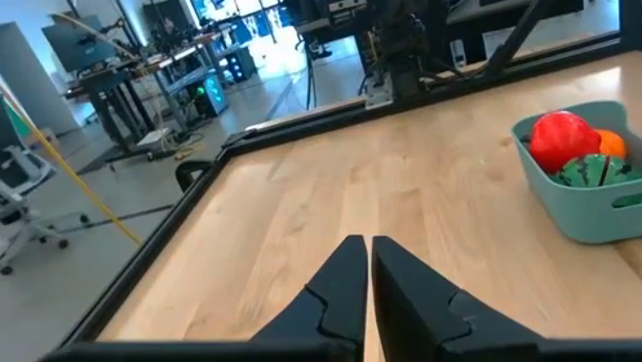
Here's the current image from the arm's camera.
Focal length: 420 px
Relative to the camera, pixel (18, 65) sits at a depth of 5.21 meters.
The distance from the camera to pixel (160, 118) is 4.86 meters.
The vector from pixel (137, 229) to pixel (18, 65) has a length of 3.67 meters.
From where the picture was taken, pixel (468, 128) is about 0.60 meters away.
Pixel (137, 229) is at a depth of 3.07 meters.
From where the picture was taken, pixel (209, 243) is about 0.55 meters away.
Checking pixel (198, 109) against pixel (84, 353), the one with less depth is pixel (84, 353).
